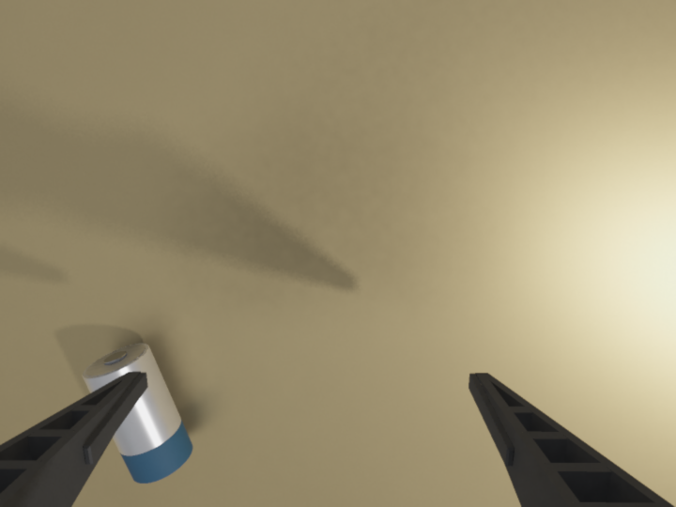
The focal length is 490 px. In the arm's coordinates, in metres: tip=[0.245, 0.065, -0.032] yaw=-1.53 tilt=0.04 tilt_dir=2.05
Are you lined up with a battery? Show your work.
Battery: pixel (150, 422)
Going straight down, the gripper lands at: (319, 317)
Error right in the picture ≈ -0.066 m
Error up in the picture ≈ -0.036 m
Picture right, in the arm's axes = (cos(yaw), sin(yaw)) = (cos(-1.53), sin(-1.53)) = (0.041, -0.999)
Picture up, in the arm's axes = (-sin(yaw), cos(yaw)) = (0.999, 0.041)
Move = error right × picture right + error up × picture up = -0.066 × (0.041, -0.999) + (-0.036) × (0.999, 0.041) = (-0.039, 0.064) m
New position = tip + move = (0.245, 0.065) + (-0.039, 0.064) = (0.206, 0.129) m
Distance to move = √((-0.039)² + 0.064²) = 0.075 m
Lined up (within 0.02 m)? 0.075 ≥ 0.02, so no
